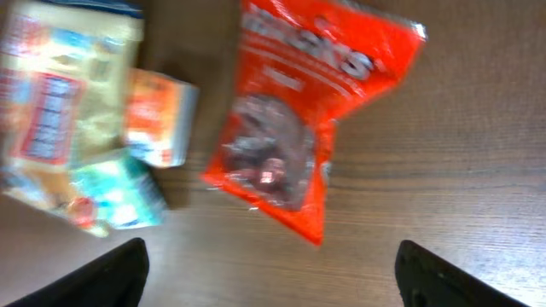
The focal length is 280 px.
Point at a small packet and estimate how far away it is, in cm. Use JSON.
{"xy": [164, 97], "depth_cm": 22.4}
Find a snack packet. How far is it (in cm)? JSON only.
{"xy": [327, 52], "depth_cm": 16.5}
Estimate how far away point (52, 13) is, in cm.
25.3
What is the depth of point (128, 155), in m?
0.237
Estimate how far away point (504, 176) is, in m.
0.177
